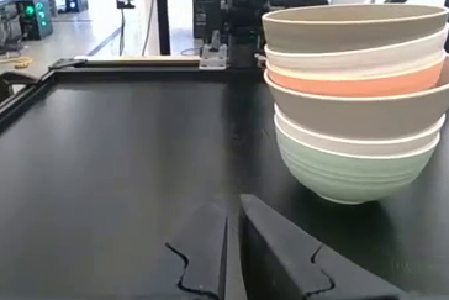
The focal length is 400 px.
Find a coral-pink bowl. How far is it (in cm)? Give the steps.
Pixel: (412, 80)
Endpoints: (274, 82), (438, 75)
Apparent size = sqrt((438 - 274)**2 + (82 - 75)**2) = 164 px
True size ~ 12.5 cm
Depth = focal length * true size / apparent size = 400 * 12.5 / 164 = 30.5 cm
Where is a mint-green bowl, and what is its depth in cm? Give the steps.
Pixel: (353, 179)
Endpoints: (286, 164), (421, 171)
Apparent size = sqrt((421 - 286)**2 + (171 - 164)**2) = 135 px
True size ~ 11.1 cm
Depth = focal length * true size / apparent size = 400 * 11.1 / 135 = 32.9 cm
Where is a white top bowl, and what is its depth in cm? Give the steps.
Pixel: (383, 61)
Endpoints: (276, 66), (442, 47)
Apparent size = sqrt((442 - 276)**2 + (66 - 47)**2) = 167 px
True size ~ 12.5 cm
Depth = focal length * true size / apparent size = 400 * 12.5 / 167 = 29.9 cm
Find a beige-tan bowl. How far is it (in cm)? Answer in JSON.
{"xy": [387, 116], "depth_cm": 29.7}
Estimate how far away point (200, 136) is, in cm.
53.8
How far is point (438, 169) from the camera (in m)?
0.45
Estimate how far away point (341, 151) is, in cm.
32.0
